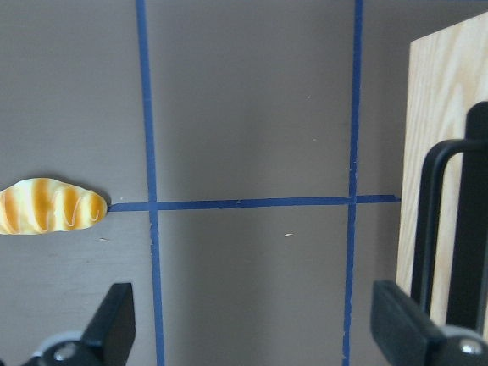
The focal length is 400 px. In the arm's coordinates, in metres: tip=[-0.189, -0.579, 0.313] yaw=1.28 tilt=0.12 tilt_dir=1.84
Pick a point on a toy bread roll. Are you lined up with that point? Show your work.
Toy bread roll: at (36, 205)
Where the gripper would land: (213, 191)
Gap right in the picture ≈ -0.186 m
Gap up in the picture ≈ -0.004 m
Picture right, in the arm's axes = (cos(yaw), sin(yaw)) = (cos(1.28), sin(1.28)) = (0.287, 0.958)
Picture up, in the arm's axes = (-sin(yaw), cos(yaw)) = (-0.958, 0.287)
Move = gap right × picture right + gap up × picture up = -0.186 × (0.287, 0.958) + (-0.004) × (-0.958, 0.287) = (-0.050, -0.179) m
Goal = tip + move = (-0.189, -0.579) + (-0.050, -0.179) = (-0.239, -0.758) m
Distance to move = √((-0.050)² + (-0.179)²) = 0.186 m
Lined up (within 0.02 m)? 0.186 ≥ 0.02, so no
